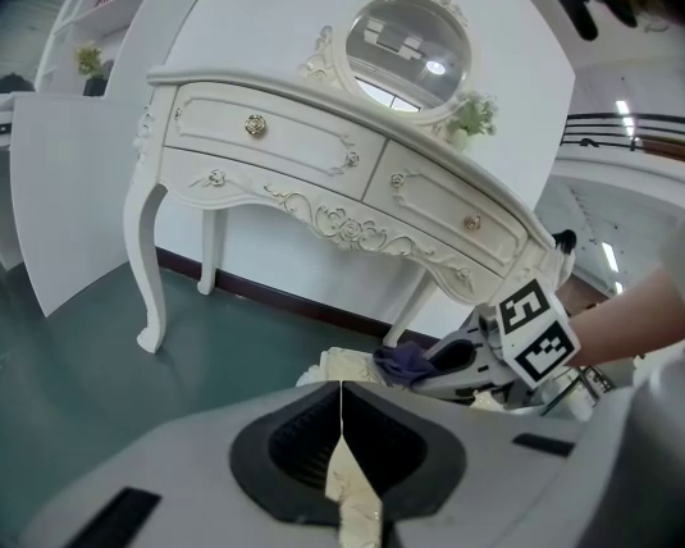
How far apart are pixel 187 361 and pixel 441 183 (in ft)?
2.801

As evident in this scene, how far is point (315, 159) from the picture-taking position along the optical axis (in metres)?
0.293

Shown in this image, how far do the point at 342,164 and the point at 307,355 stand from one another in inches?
27.96

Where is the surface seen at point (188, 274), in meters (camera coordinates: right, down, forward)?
(-0.769, -0.004, 0.813)

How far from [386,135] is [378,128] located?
18mm

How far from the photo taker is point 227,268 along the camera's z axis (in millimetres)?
831

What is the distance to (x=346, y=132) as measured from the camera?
27.9 cm

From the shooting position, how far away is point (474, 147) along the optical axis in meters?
0.622

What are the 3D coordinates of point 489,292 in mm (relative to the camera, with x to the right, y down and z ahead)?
(359, 42, 404)

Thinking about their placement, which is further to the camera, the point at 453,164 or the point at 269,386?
the point at 269,386

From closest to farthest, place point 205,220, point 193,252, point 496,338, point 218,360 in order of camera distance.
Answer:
point 496,338 → point 218,360 → point 205,220 → point 193,252

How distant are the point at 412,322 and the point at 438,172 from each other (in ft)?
2.825

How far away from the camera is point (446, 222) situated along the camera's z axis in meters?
0.337

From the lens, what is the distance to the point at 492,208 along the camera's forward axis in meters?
0.314

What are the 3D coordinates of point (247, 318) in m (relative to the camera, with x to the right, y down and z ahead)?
(-0.418, 0.193, 0.784)

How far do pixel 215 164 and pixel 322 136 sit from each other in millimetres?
183

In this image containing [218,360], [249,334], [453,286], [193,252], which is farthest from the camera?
[193,252]

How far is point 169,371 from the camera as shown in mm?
440

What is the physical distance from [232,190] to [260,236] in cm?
52.0

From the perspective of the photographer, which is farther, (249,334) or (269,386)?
(249,334)

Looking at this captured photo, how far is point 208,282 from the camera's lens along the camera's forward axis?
742 mm

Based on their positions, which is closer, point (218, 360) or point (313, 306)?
point (218, 360)

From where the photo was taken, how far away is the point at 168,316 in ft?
1.947
